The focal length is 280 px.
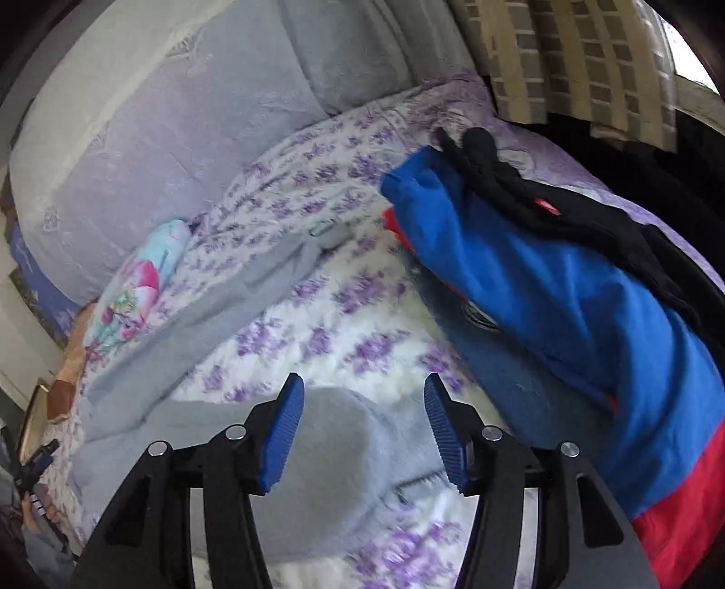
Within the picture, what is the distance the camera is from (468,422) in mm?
81

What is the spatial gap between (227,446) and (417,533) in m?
0.144

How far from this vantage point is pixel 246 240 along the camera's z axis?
63.1 cm

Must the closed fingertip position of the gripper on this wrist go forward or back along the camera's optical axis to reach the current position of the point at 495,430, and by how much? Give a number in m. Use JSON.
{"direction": "back", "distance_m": 0.055}

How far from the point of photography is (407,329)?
258 millimetres

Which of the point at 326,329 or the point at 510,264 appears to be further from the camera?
the point at 326,329

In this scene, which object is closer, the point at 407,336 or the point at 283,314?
the point at 407,336

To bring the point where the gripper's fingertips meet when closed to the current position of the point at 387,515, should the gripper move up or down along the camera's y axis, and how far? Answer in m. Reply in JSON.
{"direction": "down", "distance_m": 0.102}

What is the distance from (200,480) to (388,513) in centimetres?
14.4

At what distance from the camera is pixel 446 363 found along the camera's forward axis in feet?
0.712

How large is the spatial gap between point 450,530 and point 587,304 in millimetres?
168

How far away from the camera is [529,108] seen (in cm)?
30.0

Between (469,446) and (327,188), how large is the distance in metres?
0.598

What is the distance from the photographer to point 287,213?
1.958 ft

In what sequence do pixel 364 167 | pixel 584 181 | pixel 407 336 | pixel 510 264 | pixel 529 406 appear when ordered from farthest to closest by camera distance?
pixel 364 167, pixel 584 181, pixel 407 336, pixel 510 264, pixel 529 406

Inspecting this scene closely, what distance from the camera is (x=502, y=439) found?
0.230 ft

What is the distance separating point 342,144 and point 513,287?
554 millimetres

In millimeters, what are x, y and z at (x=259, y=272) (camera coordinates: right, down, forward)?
(-187, -65, 471)

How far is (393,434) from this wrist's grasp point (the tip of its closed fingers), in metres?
0.085

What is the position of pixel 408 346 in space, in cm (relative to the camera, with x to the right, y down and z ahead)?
(3.8, 3.3, 24.4)

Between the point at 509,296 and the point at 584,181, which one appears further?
the point at 584,181

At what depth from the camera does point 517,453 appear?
63 millimetres

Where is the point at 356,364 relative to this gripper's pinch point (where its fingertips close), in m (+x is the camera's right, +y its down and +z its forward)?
(-0.008, 0.014, 0.125)

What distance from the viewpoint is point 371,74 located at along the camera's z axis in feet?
1.754

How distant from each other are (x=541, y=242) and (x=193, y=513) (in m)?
0.361

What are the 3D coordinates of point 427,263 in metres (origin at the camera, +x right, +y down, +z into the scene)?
(0.053, -0.039, 0.234)

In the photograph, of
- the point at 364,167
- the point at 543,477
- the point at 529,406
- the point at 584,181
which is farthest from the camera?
the point at 364,167
